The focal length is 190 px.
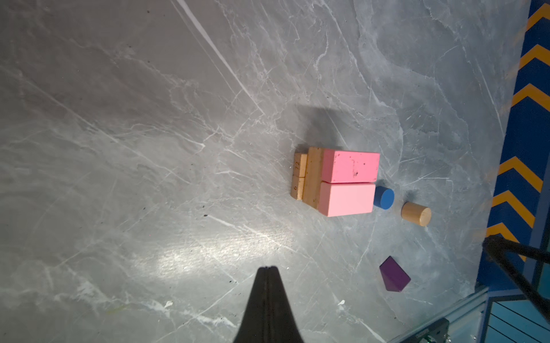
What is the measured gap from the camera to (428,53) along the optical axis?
29.8cm

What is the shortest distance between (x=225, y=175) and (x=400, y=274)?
0.329 meters

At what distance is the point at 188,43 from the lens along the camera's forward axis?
0.554ft

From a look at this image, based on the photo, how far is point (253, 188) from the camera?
0.213 metres

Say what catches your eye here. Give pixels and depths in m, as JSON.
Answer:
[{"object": "tan bar", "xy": [314, 176], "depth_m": 0.204}, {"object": "purple peaked block", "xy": [394, 274], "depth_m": 0.318}]

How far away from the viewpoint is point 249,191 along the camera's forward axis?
0.211m

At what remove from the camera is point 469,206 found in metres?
0.425

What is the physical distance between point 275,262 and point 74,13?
280mm

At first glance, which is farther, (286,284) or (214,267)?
(286,284)

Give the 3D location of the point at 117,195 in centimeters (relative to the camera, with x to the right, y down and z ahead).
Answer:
(-12.8, 2.2, 16.4)

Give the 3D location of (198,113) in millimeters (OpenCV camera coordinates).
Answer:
(-65, -48, 180)

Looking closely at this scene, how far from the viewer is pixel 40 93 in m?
0.137

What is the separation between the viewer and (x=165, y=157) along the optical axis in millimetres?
174

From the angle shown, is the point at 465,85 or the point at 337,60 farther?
the point at 465,85

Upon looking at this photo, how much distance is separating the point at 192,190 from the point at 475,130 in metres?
0.540

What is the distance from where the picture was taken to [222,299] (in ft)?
0.713

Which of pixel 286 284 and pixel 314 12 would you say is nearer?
pixel 314 12

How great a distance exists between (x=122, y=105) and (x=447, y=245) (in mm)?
598
